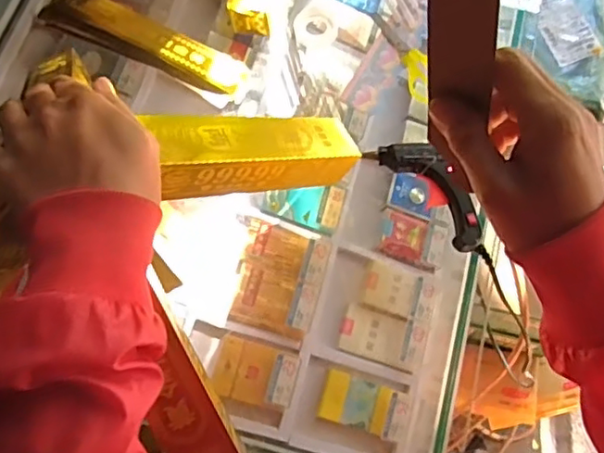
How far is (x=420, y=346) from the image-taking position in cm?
72.1

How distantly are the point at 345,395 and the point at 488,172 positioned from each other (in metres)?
0.463

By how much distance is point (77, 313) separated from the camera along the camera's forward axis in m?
0.276

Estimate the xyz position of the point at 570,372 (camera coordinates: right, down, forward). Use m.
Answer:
(0.136, 0.074, 0.302)

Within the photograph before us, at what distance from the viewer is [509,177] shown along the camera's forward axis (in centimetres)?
28.9

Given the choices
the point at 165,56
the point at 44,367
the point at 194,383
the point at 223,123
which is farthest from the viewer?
the point at 165,56

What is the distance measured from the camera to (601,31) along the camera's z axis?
87.1cm

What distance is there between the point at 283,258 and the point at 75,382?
444mm

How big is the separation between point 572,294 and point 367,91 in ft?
1.246

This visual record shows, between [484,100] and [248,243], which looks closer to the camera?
[484,100]

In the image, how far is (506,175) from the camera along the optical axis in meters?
0.290

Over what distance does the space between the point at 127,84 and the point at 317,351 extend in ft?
1.253

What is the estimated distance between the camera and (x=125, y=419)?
275 mm

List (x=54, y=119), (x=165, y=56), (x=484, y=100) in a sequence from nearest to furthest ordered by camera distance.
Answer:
(x=484, y=100)
(x=54, y=119)
(x=165, y=56)

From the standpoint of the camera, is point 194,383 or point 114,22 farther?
point 114,22

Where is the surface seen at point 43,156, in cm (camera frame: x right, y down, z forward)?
(-14.2, -3.9, 33.4)

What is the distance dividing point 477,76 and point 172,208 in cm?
45.5

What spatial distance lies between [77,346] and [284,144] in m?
0.241

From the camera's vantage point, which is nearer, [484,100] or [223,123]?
[484,100]

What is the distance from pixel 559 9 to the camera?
0.891 meters

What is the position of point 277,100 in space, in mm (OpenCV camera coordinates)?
(-31, -161, 763)

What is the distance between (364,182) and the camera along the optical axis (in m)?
0.750

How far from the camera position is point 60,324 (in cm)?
27.2
